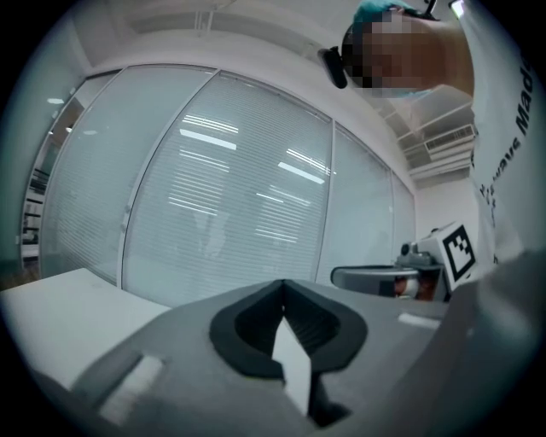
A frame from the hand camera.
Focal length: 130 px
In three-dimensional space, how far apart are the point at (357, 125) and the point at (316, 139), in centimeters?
108.5 cm
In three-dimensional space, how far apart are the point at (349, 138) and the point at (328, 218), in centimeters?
111.6 cm
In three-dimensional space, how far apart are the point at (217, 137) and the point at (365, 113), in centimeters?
257.6 cm
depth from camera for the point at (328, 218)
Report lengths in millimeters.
1017 mm
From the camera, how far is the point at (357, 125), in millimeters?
1450 mm
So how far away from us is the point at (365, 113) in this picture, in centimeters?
163.8 cm
